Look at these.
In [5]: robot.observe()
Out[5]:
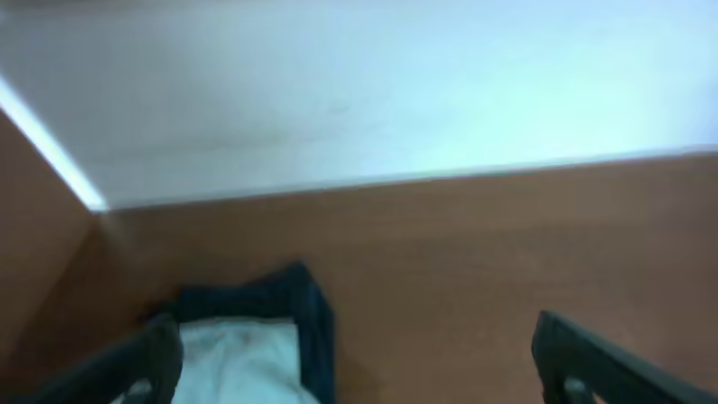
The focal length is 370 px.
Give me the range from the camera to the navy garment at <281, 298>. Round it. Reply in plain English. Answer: 20 inches, roughly.
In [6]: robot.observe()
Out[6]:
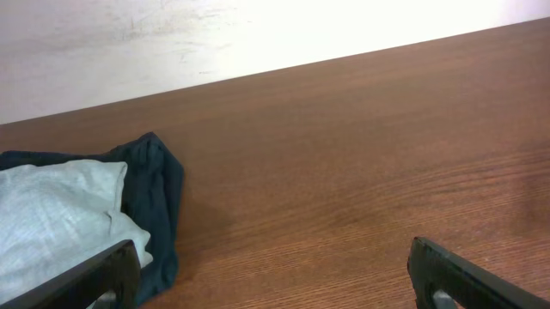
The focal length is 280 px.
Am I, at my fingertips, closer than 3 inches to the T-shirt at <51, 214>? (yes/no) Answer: no
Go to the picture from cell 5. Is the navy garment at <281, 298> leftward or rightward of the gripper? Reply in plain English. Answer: Left, I think.
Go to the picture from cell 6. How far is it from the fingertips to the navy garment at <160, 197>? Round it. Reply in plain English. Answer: Estimated at 9 inches.
